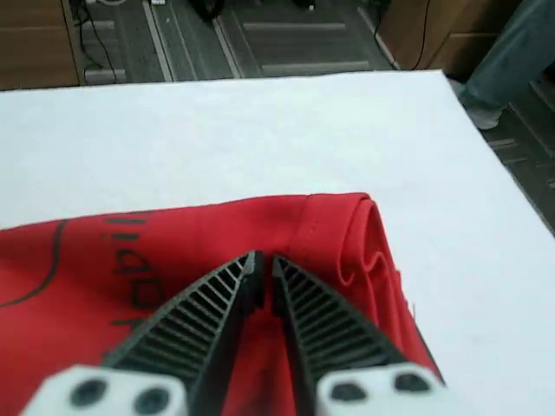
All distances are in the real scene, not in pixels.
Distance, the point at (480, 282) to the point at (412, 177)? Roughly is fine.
0.09m.
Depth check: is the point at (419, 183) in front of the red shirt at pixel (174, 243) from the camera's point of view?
No.
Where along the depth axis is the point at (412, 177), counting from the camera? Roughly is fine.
0.30m.
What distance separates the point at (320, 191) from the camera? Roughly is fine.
0.27m.
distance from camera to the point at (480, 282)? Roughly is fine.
0.26m.
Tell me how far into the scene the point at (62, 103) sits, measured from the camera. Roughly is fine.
0.26m.
